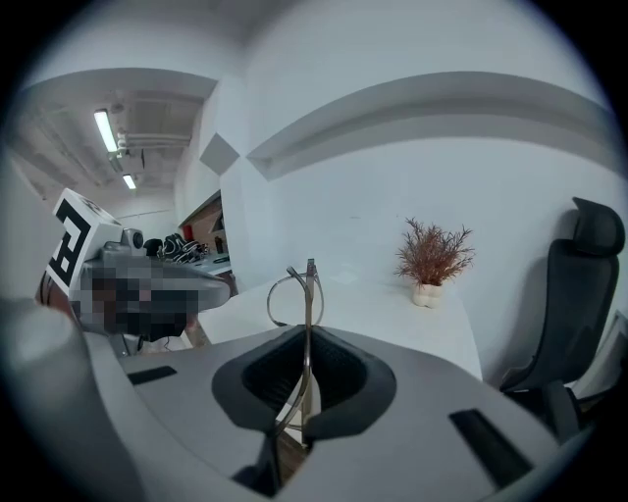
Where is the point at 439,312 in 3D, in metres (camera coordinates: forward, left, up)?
(0.356, -0.393, -0.186)

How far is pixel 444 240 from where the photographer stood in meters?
0.364

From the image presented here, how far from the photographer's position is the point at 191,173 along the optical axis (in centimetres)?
187.0

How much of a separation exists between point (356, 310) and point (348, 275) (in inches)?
10.27

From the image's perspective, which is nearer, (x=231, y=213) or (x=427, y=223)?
(x=427, y=223)

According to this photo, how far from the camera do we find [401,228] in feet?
1.668

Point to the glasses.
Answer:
(308, 290)

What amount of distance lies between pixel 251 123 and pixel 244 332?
1.050 metres

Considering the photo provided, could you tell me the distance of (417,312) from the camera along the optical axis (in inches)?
15.06

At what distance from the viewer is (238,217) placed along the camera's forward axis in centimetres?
89.2

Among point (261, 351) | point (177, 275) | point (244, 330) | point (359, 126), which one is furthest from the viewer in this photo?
point (359, 126)

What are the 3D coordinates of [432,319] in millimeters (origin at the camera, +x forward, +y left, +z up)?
(338, -349, -195)

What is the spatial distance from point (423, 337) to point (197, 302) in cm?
45.2

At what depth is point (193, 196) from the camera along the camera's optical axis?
1.887 meters

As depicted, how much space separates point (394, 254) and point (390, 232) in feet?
0.290

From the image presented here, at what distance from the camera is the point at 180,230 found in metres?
3.889

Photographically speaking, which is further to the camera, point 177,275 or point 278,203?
point 278,203

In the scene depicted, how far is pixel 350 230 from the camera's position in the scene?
0.642 meters
